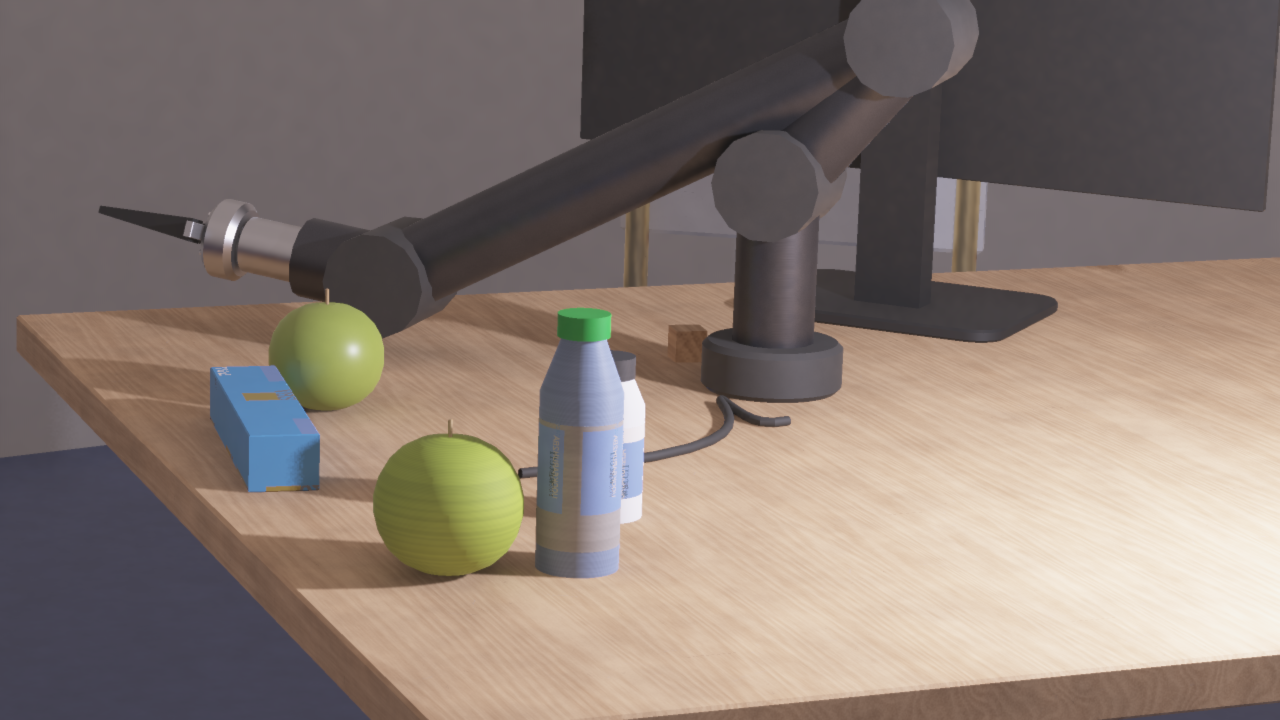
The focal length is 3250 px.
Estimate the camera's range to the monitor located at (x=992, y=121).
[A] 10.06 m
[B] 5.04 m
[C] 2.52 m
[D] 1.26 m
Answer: C
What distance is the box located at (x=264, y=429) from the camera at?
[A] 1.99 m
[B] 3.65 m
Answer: A
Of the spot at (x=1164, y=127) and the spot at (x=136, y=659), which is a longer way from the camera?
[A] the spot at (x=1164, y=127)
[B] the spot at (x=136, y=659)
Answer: B
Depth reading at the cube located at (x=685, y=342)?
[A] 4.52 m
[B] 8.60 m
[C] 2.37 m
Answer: C
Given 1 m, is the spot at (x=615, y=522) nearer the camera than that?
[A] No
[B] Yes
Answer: A
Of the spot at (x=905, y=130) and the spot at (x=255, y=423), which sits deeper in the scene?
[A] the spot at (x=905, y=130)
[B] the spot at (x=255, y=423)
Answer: A
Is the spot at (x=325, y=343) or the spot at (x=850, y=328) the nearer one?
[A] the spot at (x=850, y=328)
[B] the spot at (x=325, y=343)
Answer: B
